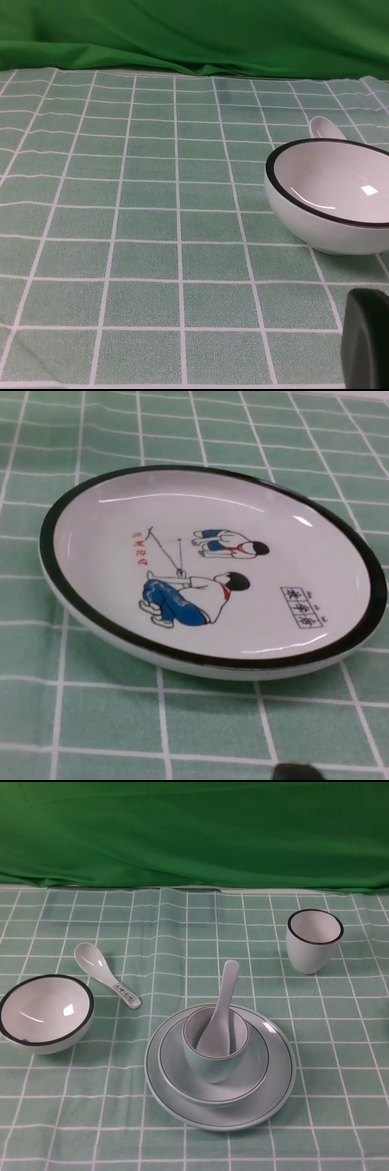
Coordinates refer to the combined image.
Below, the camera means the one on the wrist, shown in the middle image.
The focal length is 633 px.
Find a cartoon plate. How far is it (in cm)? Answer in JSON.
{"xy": [210, 569], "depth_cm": 37.3}
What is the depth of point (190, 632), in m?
0.33
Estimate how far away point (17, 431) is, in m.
0.49
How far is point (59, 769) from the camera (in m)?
0.26
